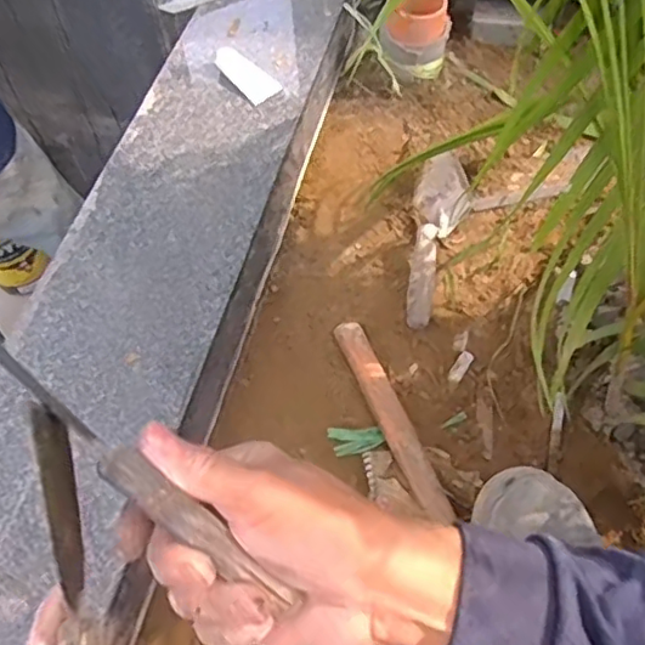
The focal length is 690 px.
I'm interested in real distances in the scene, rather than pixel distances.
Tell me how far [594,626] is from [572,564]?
25 mm

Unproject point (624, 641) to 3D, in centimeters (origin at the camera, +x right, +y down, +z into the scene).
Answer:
(12.3, 13.0, 28.3)

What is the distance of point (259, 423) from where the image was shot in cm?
75.4

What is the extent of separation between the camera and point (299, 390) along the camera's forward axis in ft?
2.540

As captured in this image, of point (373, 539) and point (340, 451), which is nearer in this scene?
point (373, 539)

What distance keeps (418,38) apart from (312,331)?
1.518 ft

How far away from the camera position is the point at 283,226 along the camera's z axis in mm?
907

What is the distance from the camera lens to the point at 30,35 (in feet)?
4.748

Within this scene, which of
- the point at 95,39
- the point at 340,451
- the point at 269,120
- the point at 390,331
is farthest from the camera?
the point at 95,39

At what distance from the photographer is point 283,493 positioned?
27.9cm

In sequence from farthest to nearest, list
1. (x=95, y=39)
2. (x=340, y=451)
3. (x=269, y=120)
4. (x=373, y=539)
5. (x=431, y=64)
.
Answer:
(x=95, y=39), (x=431, y=64), (x=269, y=120), (x=340, y=451), (x=373, y=539)

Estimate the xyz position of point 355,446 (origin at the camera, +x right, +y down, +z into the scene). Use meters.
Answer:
(0.034, 0.128, 0.719)

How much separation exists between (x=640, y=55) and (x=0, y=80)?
5.025 feet

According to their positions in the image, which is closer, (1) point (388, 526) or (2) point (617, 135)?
(1) point (388, 526)

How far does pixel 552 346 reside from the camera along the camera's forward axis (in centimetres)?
57.7

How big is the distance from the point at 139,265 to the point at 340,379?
0.258 metres

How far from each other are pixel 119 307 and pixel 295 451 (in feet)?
0.795

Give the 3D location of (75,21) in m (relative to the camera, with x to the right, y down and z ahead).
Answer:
(-0.494, -0.603, 1.389)

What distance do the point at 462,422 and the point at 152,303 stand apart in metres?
0.355

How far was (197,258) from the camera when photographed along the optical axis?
2.541 feet

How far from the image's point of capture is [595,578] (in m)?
0.299

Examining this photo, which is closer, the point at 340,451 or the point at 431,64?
the point at 340,451

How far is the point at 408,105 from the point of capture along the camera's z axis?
1.023 m
